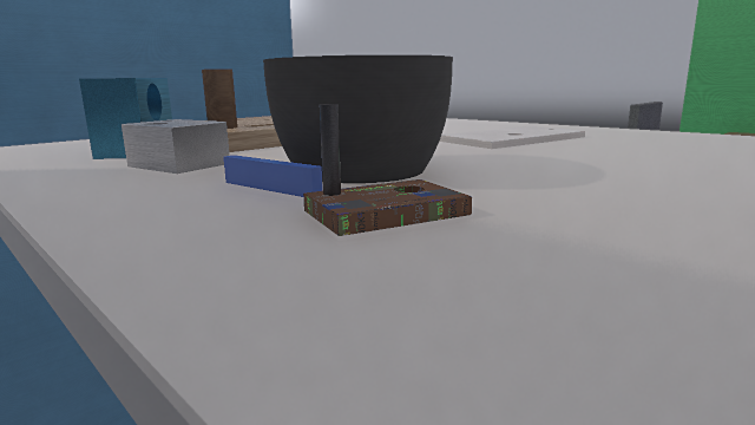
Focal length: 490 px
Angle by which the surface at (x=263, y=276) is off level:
0°
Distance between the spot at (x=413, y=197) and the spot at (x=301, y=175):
87mm
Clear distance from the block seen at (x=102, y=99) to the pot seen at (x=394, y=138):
166mm
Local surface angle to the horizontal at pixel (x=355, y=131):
77°
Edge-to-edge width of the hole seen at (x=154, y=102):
40mm
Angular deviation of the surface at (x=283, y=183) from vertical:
0°
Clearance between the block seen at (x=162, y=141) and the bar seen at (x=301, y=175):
67mm
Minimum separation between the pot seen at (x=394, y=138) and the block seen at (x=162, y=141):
61mm
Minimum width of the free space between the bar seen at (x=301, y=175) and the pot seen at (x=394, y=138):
22mm
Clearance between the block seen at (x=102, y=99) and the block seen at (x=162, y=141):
34mm
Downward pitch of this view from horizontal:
15°
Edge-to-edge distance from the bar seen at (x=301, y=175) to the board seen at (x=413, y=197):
26mm
